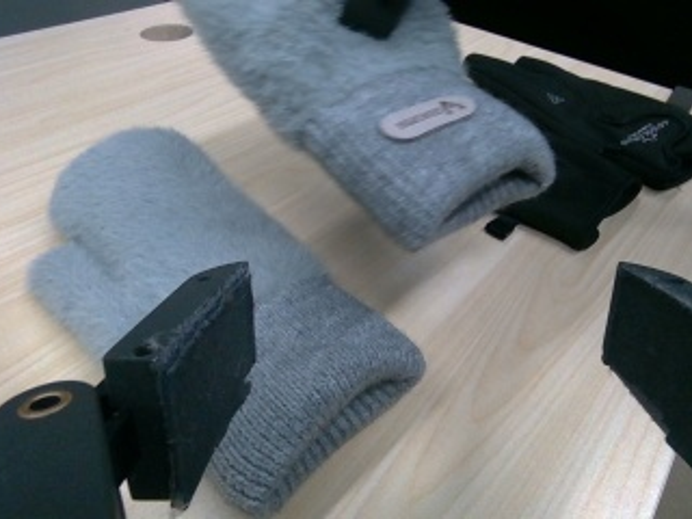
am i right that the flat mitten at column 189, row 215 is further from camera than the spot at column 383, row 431 yes
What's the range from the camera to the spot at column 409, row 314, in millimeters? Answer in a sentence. The depth of the spot at column 409, row 314 is 220 millimeters.
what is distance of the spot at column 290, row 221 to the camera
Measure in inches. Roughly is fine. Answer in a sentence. From the lens, the spot at column 290, row 221 is about 11 inches away.
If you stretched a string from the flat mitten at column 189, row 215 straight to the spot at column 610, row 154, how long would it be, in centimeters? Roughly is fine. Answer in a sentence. The straight-line distance between the flat mitten at column 189, row 215 and the spot at column 610, row 154 is 27 centimeters.
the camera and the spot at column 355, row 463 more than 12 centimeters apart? yes
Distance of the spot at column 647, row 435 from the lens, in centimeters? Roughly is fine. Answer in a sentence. The camera sees the spot at column 647, row 435 at a depth of 17 centimeters.
